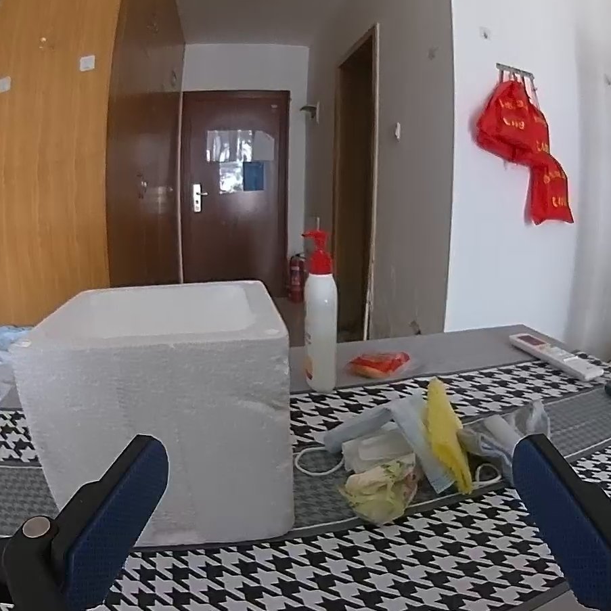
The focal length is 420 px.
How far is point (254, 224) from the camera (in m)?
3.853
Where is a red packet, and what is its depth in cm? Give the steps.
Position in the image: (381, 363)
Opposite edges: (348, 367), (407, 364)
Size in the image = √((407 - 348)² + (367 - 364)²) = 59 px
Real size ≈ 8.1 cm
Distance from the camera = focal length × real size / size in the image = 420 × 8.1 / 59 = 57.7 cm
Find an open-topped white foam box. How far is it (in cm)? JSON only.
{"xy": [153, 405], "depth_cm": 22.5}
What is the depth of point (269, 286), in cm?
404.4
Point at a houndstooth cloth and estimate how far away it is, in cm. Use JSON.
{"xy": [335, 604], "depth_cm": 22.0}
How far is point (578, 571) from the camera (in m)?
0.066
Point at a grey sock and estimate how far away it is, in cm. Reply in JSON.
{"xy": [513, 426], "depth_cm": 42.1}
